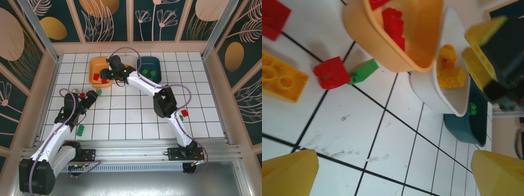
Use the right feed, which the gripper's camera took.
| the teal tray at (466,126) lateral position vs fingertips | 6.7 inches right |
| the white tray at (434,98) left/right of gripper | right |
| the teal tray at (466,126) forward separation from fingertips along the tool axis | 9.4 inches |
